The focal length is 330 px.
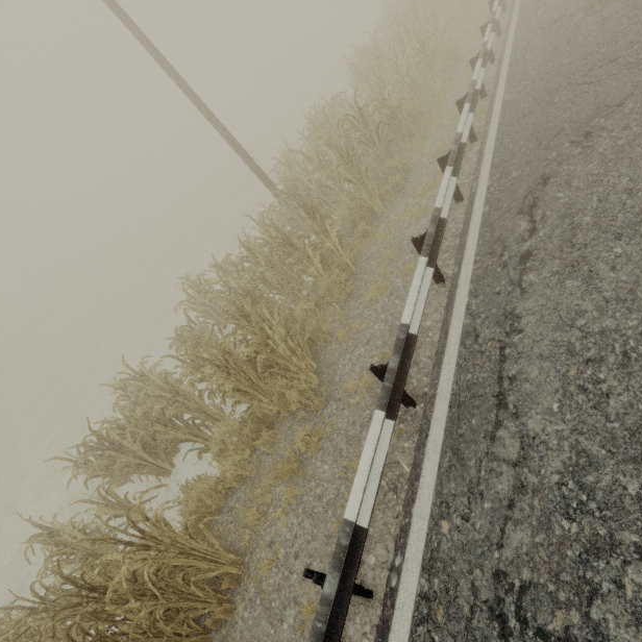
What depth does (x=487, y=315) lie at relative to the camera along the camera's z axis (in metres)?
4.04

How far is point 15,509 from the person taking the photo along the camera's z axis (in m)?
11.5

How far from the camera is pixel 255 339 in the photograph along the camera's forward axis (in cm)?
489

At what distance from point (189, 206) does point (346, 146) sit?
33.2 m

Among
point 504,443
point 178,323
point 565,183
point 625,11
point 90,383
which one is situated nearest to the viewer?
point 504,443

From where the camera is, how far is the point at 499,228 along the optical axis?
15.8 ft

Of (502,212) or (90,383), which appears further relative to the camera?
(90,383)

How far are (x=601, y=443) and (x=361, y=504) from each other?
196cm

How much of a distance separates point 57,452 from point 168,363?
6055mm

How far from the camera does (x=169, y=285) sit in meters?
18.3

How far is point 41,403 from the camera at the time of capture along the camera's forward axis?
19.6 m

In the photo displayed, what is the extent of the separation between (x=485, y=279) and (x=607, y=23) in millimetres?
6423

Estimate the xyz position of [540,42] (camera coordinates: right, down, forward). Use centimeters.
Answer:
(506, -642, 776)

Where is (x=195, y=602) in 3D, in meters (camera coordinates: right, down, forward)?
(-1.38, 3.10, 3.63)

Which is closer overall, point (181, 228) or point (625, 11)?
point (625, 11)

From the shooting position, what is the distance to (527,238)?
4380 millimetres

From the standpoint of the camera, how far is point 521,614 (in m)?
2.31

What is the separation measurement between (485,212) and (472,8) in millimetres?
14652

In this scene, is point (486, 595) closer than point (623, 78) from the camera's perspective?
Yes

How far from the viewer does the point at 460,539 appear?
281cm

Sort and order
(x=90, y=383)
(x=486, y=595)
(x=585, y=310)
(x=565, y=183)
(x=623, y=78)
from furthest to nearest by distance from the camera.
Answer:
(x=90, y=383), (x=623, y=78), (x=565, y=183), (x=585, y=310), (x=486, y=595)

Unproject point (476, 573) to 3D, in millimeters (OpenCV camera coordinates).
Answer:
(1227, 1989, 2597)
